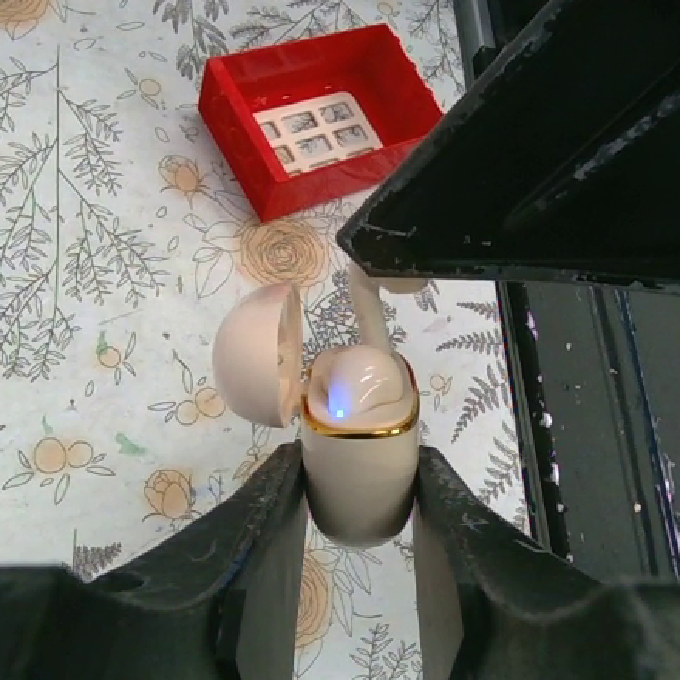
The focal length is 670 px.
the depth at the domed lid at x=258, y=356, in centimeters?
Its depth is about 11.4 centimeters.
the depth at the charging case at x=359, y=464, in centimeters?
Its depth is about 11.7 centimeters.
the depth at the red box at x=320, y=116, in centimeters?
Its depth is about 32.8 centimeters.
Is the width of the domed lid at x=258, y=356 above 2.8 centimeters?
No
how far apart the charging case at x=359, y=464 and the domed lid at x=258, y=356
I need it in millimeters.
Just about 26 millimeters.
